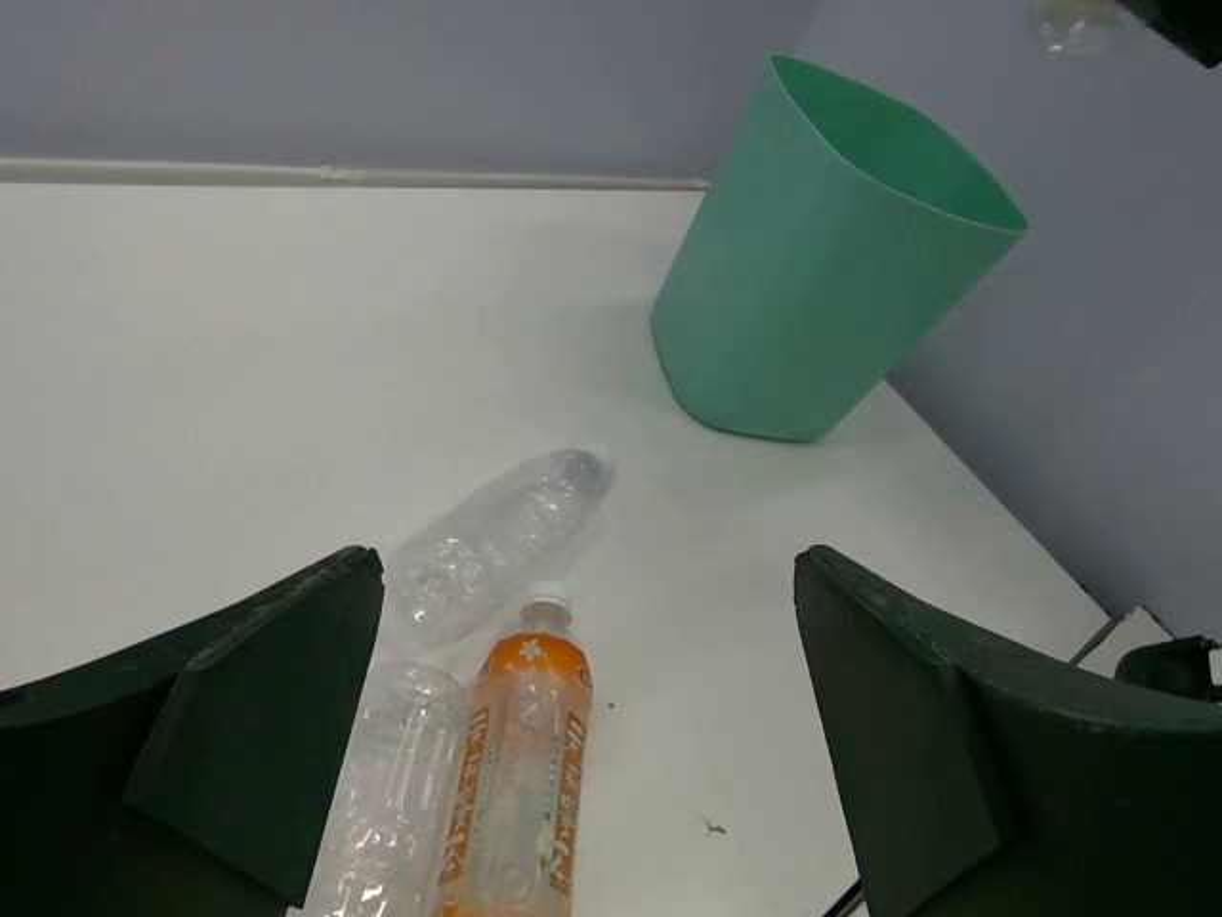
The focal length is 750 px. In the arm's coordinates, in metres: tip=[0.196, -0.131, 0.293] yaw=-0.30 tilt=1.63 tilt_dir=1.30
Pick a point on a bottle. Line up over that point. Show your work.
Bottle: at (506, 860)
Where the gripper would land: (382, 876)
Error right in the image ~ 0.051 m
Error up in the image ~ 0.007 m
Image right, in the arm's axes = (cos(yaw), sin(yaw)) = (cos(-0.30), sin(-0.30)) = (0.955, -0.296)
Image up, in the arm's axes = (-sin(yaw), cos(yaw)) = (0.296, 0.955)
Move = error right * image right + error up * image up = 0.051 * (0.955, -0.296) + 0.007 * (0.296, 0.955) = (0.051, -0.008) m
Target = tip + move = (0.196, -0.131) + (0.051, -0.008) = (0.247, -0.139) m
Length of the move = sqrt(0.051**2 + (-0.008)**2) = 0.052 m
Lined up to begin with (within 0.02 m)? 0.052 >= 0.02, so no
